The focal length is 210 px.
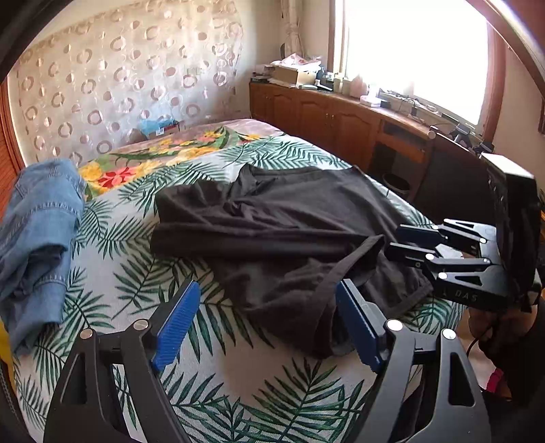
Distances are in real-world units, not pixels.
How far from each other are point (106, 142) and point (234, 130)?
1277mm

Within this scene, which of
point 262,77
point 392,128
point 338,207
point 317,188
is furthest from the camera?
point 262,77

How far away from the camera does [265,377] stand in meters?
0.133

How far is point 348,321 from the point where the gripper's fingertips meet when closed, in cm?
5.7

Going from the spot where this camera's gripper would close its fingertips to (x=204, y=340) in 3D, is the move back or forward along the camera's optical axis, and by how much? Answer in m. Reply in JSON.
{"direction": "forward", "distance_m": 0.021}

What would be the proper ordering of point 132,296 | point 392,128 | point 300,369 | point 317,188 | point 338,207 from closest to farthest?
1. point 300,369
2. point 132,296
3. point 338,207
4. point 317,188
5. point 392,128

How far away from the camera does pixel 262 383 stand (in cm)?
12.9

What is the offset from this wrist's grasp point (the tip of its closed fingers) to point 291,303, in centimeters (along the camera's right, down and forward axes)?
(1.7, 1.8, 1.5)

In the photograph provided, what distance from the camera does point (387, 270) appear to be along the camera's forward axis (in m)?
0.199

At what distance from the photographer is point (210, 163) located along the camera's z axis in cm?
36.4

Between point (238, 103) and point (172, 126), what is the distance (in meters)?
0.745

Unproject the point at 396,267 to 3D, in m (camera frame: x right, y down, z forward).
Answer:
(0.144, 0.042, 0.201)

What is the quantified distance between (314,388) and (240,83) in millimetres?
2328

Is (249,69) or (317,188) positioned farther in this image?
(249,69)

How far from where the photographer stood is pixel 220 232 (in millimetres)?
207

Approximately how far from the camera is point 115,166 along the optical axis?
2.997 feet

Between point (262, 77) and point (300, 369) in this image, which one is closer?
point (300, 369)

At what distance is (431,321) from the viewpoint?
156 millimetres

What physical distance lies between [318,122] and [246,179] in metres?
1.397

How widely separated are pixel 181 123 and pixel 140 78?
643 mm

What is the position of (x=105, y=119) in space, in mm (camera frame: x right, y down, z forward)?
(-1430, -969, 1244)

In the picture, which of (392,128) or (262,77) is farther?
(262,77)

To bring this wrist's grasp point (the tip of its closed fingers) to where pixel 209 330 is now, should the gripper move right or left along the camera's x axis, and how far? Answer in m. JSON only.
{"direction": "left", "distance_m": 0.049}

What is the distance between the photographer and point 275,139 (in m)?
0.452

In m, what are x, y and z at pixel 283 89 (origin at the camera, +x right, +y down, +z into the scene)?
(0.138, -1.209, 1.526)

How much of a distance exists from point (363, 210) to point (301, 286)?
164 millimetres

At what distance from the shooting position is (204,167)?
1.155 feet
